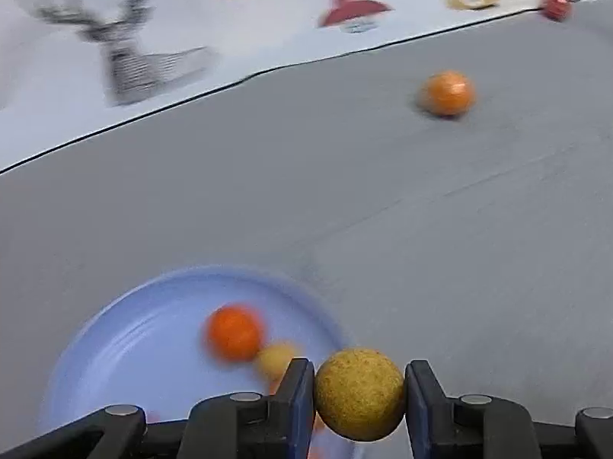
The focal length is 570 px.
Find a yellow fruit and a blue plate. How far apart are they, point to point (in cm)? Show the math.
Yellow fruit: pixel (360, 386), depth ~ 12.6 cm
Blue plate: pixel (140, 352), depth ~ 34.7 cm
Difference across the image ~ 15.1 cm
Depth difference = 34.7 - 12.6 = 22.1 cm
Distance = sqrt(difference across the image**2 + depth difference**2) = sqrt(15.1**2 + 22.1**2) = 26.8 cm
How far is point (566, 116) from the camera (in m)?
0.479
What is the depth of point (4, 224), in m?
0.441
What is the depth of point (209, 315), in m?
0.344
